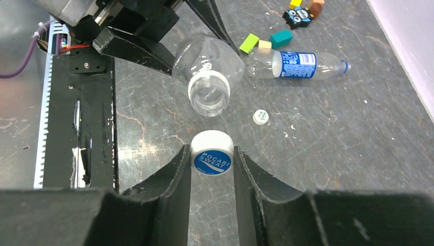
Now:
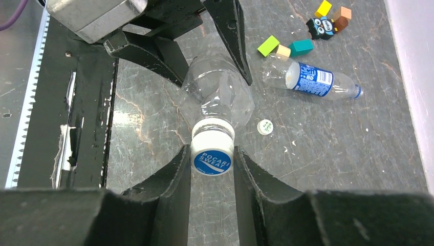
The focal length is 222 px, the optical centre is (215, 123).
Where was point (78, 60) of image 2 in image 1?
[80, 90]
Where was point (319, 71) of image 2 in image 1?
[300, 54]
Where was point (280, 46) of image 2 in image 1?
[260, 41]
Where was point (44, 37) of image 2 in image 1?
[49, 77]
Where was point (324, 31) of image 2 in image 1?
[301, 19]
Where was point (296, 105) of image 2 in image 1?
[288, 91]
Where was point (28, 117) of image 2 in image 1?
[44, 146]
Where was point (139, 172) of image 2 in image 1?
hidden
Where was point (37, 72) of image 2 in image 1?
[47, 107]
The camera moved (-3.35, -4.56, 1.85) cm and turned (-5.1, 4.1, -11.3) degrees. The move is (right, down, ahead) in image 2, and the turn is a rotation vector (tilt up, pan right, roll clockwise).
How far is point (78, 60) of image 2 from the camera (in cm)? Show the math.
Same point in image 1: (80, 90)
Lens distortion: small
Without the rotation = (80, 90) rotated by (5.1, -4.1, 11.3) degrees = (66, 38)
Disparity in y = 38 − 60 = -22 px
Pixels from centre = 38 − 123 = -85 px
Depth = (focal length × move down − pixels from centre × move ahead) / disparity = (222 × (-4.56) − (-85) × 1.85) / (-22) = (-1012.32 − (-157.25)) / (-22) = -855.07 / (-22) = 38.9 cm
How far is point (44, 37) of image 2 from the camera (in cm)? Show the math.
Same point in image 1: (49, 77)
Lens distortion: small
Without the rotation = (49, 77) rotated by (5.1, -4.1, 11.3) degrees = (33, 16)
Disparity in y = 16 − 37 = -21 px
Pixels from centre = 16 − 123 = -107 px
Depth = (focal length × move down − pixels from centre × move ahead) / disparity = (222 × (-4.56) − (-107) × 1.85) / (-21) = (-1012.32 − (-197.95)) / (-21) = -814.37 / (-21) = 38.8 cm
